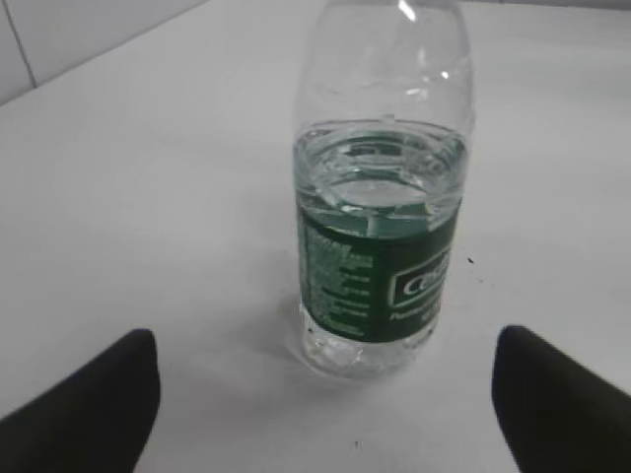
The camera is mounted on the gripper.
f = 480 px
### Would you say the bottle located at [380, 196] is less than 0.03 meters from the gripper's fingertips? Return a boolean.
false

